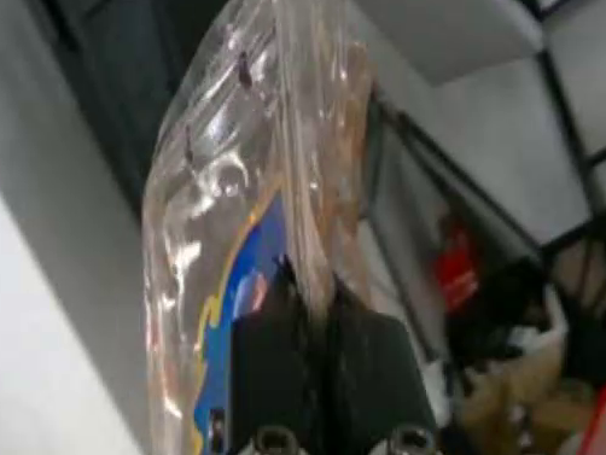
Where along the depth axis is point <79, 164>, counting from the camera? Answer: 83.3 cm.
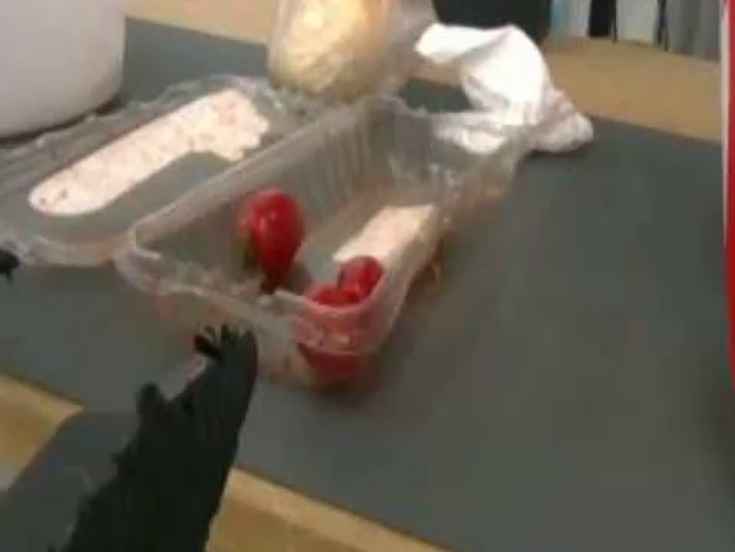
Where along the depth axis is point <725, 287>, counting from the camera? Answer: 33.2 cm.
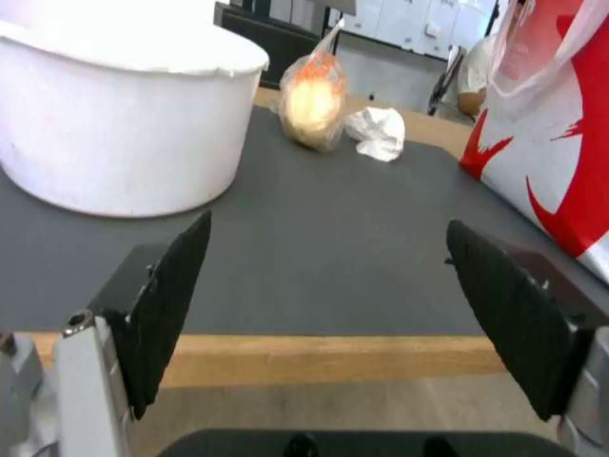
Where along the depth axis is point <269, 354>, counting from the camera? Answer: 16.4 cm.
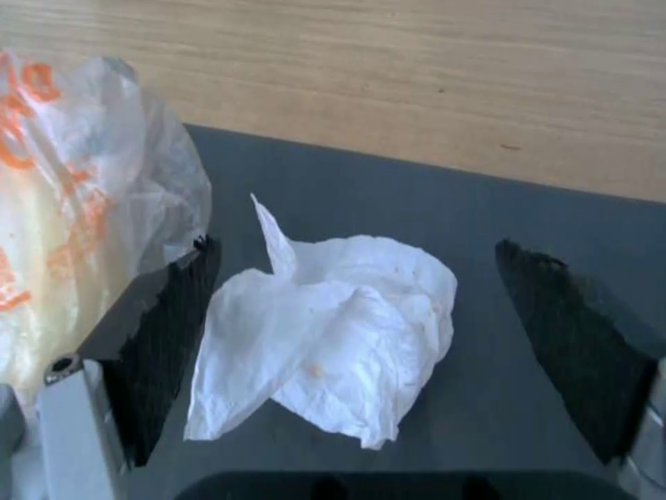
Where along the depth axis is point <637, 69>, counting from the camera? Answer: 25.8 cm.
